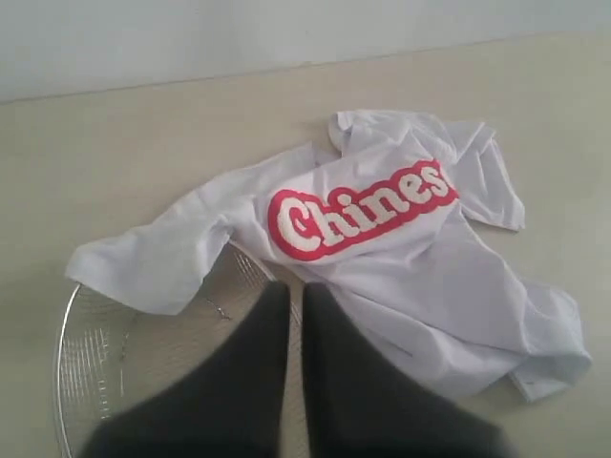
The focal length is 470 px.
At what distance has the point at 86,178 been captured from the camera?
1.875ft

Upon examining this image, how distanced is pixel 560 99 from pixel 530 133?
0.125m

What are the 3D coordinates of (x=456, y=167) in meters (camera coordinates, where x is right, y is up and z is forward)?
(0.220, 0.058, 0.677)

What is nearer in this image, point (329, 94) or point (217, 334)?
point (217, 334)

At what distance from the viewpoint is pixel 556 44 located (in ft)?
3.037

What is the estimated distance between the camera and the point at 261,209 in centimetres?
51.1

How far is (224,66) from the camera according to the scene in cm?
68.1

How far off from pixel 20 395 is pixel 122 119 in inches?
13.88

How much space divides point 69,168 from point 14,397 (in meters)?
0.267

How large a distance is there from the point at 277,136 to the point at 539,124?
1.459 feet

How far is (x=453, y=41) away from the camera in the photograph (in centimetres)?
83.0

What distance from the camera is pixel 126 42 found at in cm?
59.9

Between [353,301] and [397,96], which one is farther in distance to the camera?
[397,96]

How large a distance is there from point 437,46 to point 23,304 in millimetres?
728

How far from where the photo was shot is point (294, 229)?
20.08 inches

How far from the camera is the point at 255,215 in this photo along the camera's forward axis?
50.1 centimetres

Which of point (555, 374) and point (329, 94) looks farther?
point (329, 94)

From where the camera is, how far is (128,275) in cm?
45.9

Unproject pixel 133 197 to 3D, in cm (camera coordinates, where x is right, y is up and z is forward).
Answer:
(-20.3, 1.2, 56.5)

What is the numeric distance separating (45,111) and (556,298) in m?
0.679

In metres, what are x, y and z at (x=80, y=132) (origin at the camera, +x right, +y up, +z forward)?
(-0.287, 0.097, 0.611)
